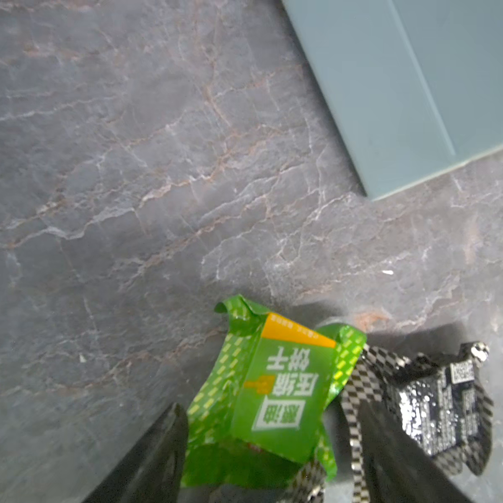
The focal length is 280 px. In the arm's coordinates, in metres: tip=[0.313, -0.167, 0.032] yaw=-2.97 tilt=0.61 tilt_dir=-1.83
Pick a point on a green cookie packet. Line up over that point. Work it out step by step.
Green cookie packet: pixel (282, 371)
Spot straight below the gripper: (270, 409)
Offset right in the image ≈ 0.005 m
Offset up in the image ≈ 0.010 m
Image right, in the arm's axes = (cos(yaw), sin(yaw)) = (cos(-2.97), sin(-2.97)) = (-0.985, -0.171)
Image up, in the arm's axes = (-sin(yaw), cos(yaw)) = (0.171, -0.985)
Move = offset right * image right + offset up * image up = 0.005 * (-0.985, -0.171) + 0.010 * (0.171, -0.985) = (-0.003, -0.011) m
Target = tip + move = (0.313, -0.167) + (-0.003, -0.011) = (0.310, -0.178) m
Length of the move = sqrt((-0.003)^2 + (-0.011)^2) = 0.011 m
Lined up before the move (within 0.02 m)? 0.011 < 0.02, so yes
